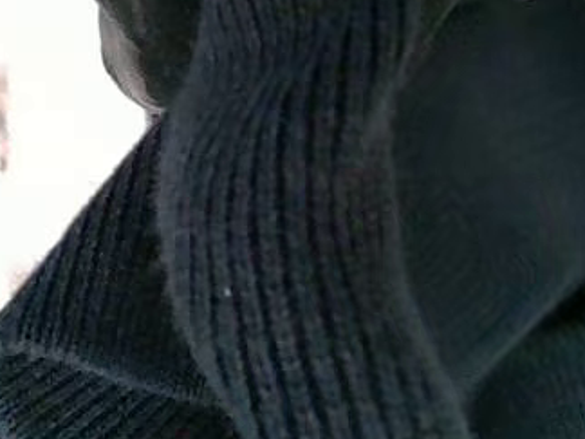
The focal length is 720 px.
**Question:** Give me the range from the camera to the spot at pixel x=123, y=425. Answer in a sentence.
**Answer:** In camera coordinates, the spot at pixel x=123, y=425 has a depth of 3.2 in.

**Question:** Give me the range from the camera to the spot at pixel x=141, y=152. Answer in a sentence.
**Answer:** In camera coordinates, the spot at pixel x=141, y=152 has a depth of 2.8 in.

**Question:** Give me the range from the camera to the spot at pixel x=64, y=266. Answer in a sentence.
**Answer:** In camera coordinates, the spot at pixel x=64, y=266 has a depth of 3.0 in.

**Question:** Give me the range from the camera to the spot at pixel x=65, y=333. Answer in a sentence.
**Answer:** In camera coordinates, the spot at pixel x=65, y=333 has a depth of 3.0 in.

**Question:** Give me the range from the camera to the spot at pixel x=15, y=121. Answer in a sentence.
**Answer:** In camera coordinates, the spot at pixel x=15, y=121 has a depth of 36.4 in.

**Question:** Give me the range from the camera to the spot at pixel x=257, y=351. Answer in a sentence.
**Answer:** In camera coordinates, the spot at pixel x=257, y=351 has a depth of 2.3 in.

